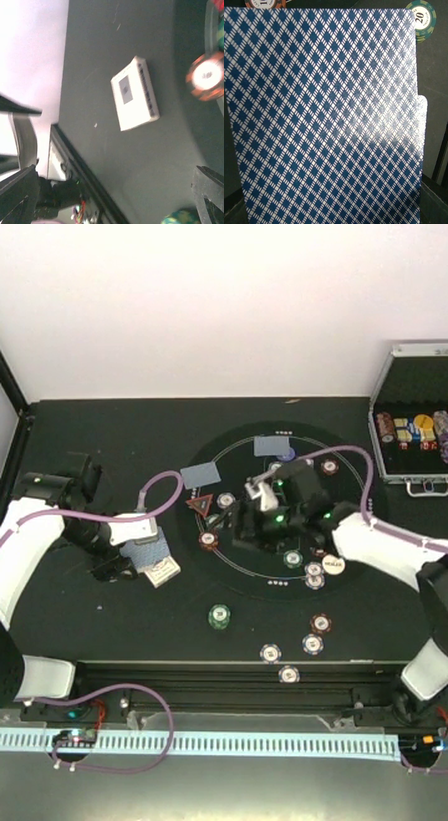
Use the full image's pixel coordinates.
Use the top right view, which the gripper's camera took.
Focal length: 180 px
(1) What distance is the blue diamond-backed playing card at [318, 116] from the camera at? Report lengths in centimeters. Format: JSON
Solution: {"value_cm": 6.5}
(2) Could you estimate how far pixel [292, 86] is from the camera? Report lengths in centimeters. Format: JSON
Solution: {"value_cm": 6.3}
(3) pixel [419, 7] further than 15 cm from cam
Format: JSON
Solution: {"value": true}
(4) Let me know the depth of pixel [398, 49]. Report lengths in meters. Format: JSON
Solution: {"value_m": 0.066}
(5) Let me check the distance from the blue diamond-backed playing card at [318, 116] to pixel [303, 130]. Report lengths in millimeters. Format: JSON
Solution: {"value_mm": 7}
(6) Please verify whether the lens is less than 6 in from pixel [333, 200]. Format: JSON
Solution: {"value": true}
